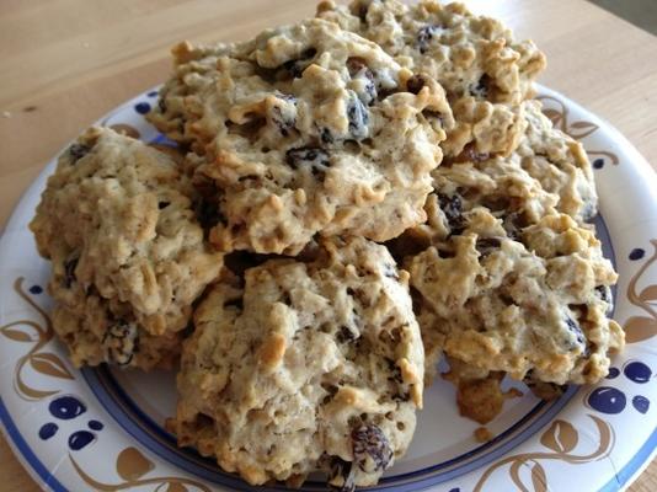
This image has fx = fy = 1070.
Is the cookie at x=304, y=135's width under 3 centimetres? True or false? False
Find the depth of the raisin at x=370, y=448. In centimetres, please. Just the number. 27.6
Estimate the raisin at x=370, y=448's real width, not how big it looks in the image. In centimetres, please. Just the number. 0.9
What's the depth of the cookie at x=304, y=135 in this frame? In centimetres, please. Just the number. 28.8
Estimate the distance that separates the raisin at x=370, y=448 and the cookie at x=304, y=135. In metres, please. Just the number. 0.085
